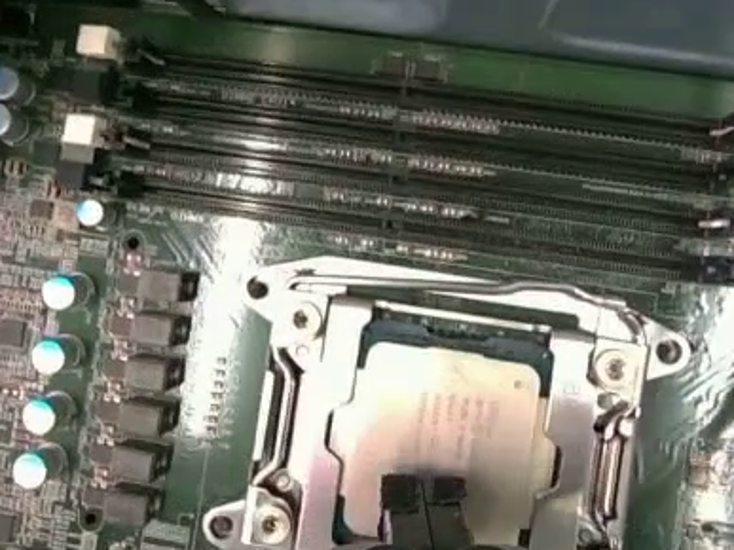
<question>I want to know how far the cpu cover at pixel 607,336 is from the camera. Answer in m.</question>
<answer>0.166</answer>
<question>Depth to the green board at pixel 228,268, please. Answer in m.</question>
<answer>0.178</answer>
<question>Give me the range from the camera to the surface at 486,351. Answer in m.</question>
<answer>0.168</answer>
